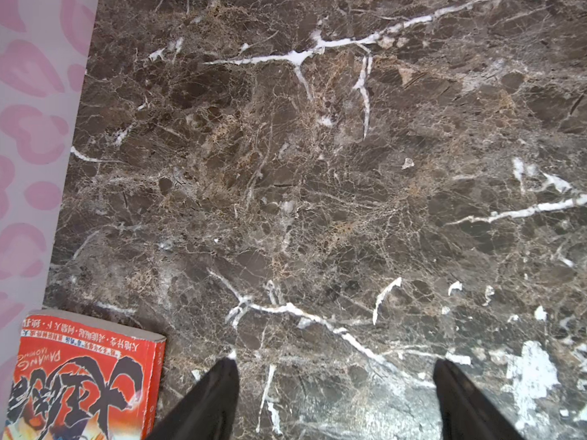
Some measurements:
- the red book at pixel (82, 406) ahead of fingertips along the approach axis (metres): 0.097
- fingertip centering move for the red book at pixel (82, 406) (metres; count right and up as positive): -0.233, -0.179
